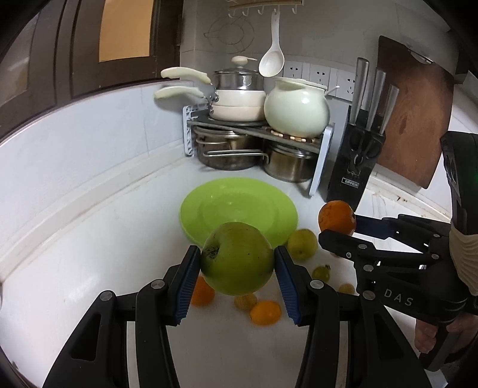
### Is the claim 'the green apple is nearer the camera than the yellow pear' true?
yes

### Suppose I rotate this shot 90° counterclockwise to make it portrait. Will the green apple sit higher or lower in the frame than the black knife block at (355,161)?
lower

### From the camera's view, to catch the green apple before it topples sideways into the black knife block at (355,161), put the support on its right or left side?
right

